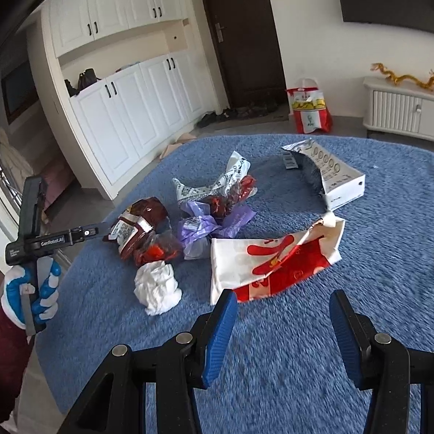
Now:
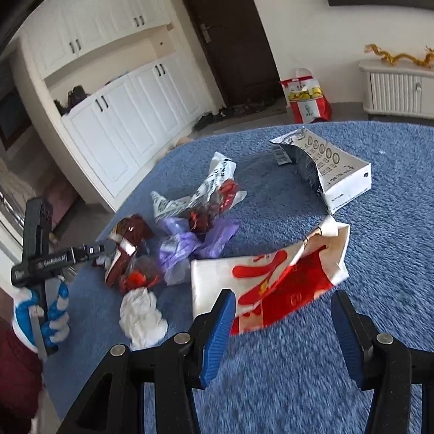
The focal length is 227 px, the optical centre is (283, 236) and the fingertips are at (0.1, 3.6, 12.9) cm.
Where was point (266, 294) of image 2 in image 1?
[273, 270]
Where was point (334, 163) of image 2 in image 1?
[335, 171]
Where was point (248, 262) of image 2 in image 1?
[260, 243]
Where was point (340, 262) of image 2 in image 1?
[335, 247]
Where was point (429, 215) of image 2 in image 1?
[410, 220]
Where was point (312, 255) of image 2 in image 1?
[312, 242]
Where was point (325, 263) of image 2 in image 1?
[323, 248]
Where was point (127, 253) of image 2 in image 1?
[143, 231]
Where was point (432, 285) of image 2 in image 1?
[408, 273]
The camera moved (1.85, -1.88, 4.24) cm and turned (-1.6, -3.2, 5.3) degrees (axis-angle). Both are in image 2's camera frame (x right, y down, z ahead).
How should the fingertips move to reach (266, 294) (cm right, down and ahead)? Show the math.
Same point in image 1: (273, 270)
Lens distortion: too large to triangulate
Depth ≈ 15.0 cm
Right of the camera ≈ -1.1 cm
Down from the camera ≈ 4.0 cm
Offset = (right, down, depth) − fingertips = (-1.1, 4.0, 15.0) − (0.1, 3.6, 12.9) = (-1.2, 0.4, 2.1) cm
Between the fingers? no
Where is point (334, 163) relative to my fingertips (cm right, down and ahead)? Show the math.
Same point in image 1: (335, 171)
Lens distortion: small
Without the rotation = (335, 171) rotated by (1.6, 3.2, -5.3) degrees = (342, 158)
Shift in x = 342 − 334 = 8 px, too small to triangulate
Depth ≈ 19.8 cm
Right of the camera ≈ 4.8 cm
Down from the camera ≈ -6.8 cm
Offset = (right, down, depth) − fingertips = (4.8, -6.8, 19.8) − (0.1, 3.6, 12.9) = (4.7, -10.4, 6.9) cm
Between the fingers? no
